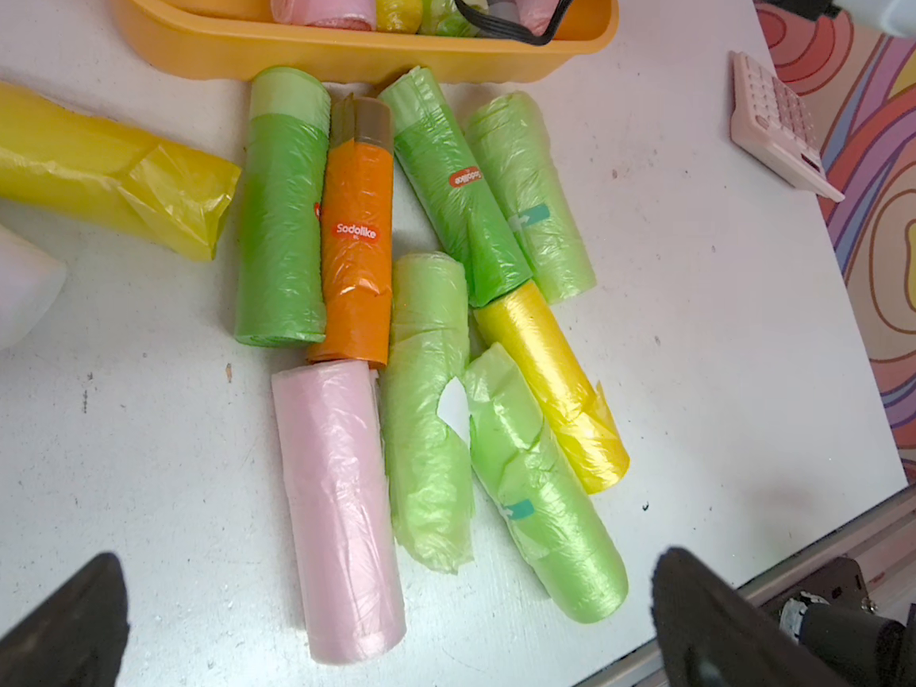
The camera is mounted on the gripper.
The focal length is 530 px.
the green roll at (x=526, y=475) actual length:
0.157 metres.
closest to lens, the pink roll at (x=325, y=395) or the green roll at (x=526, y=475):
The pink roll.
the green roll at (x=526, y=475) - width:
0.046 metres.
the pink roll at (x=325, y=395) width estimate:
0.047 metres.
